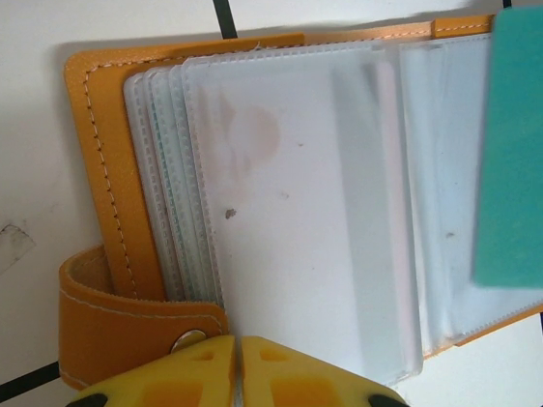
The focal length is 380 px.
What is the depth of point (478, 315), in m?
0.12
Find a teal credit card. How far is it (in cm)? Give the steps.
Position in the image: (509, 230)
Opposite edges: (508, 9), (508, 286)
Size in pixels = 286 - 9 = 277 px
Real size ≈ 8.7 cm
Distance from the camera = focal length · real size / size in pixels = 380 · 8.7 / 277 = 11.9 cm
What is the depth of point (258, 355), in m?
0.08
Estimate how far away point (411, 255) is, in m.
0.11
